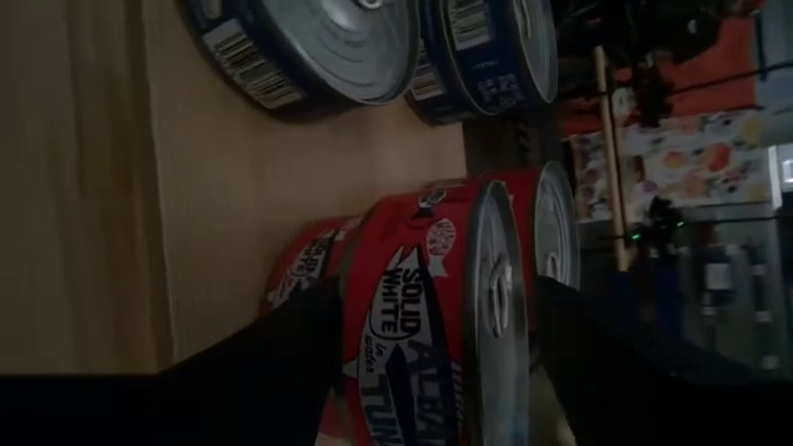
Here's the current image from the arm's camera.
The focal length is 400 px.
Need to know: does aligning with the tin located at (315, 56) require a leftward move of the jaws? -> Yep.
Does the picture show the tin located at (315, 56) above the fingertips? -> Yep.
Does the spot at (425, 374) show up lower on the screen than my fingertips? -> Yep.
